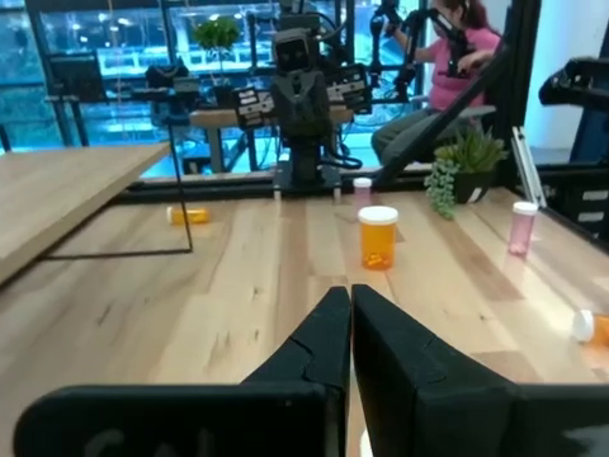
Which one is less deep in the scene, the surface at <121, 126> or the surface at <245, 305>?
the surface at <245, 305>
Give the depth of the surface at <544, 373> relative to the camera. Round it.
0.32 meters
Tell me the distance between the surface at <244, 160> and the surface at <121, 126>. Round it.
1.81 meters
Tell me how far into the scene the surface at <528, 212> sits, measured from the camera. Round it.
0.48 meters
